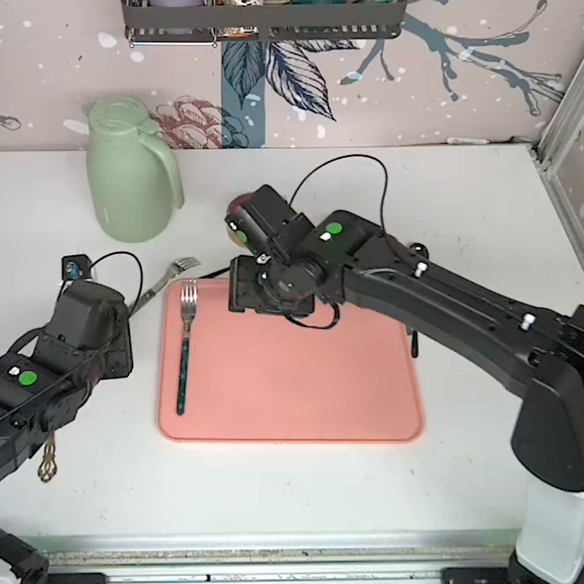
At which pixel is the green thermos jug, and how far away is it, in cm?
(133, 170), 96.7 cm
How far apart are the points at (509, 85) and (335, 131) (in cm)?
33.8
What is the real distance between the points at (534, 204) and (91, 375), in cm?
91.7
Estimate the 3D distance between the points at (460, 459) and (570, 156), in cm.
68.5
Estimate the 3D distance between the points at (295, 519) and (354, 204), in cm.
56.5
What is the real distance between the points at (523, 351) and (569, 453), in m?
0.082
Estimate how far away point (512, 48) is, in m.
1.131
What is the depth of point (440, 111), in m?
1.246
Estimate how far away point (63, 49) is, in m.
1.105
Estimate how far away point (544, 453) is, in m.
0.499
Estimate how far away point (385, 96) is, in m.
1.228
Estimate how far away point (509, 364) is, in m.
0.495
